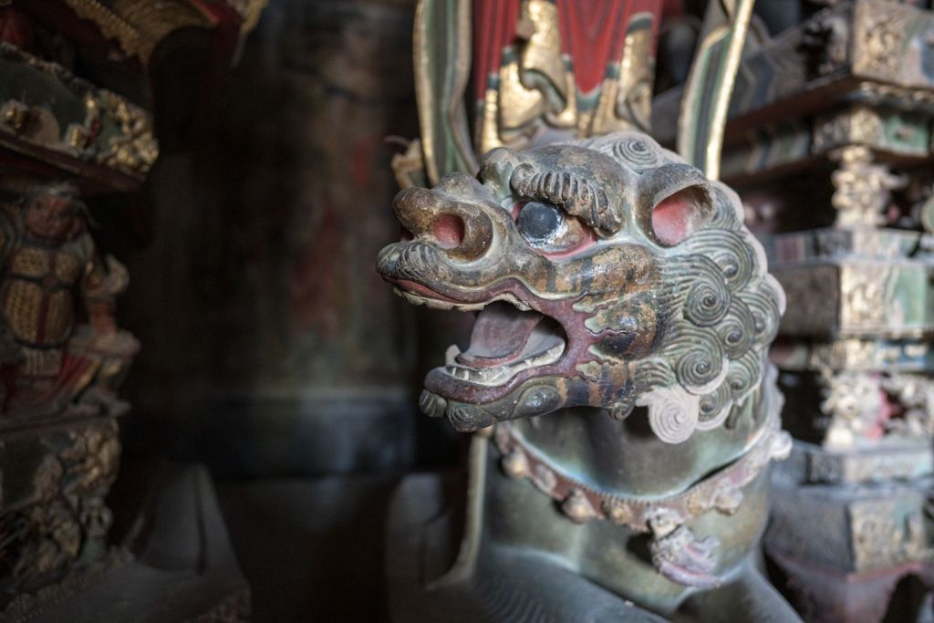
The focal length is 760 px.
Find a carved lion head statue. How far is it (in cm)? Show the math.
Pixel: (588, 285)
Endpoints: (381, 252), (779, 316)
Size in pixels = sqrt((779 - 381)^2 + (316 - 252)^2) = 403 px
Real size ≈ 34.0 cm
Distance from the camera = focal length * real size / size in pixels = 760 * 34.0 / 403 = 64.1 cm
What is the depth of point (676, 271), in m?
0.660
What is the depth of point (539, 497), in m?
0.818
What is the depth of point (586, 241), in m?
0.645
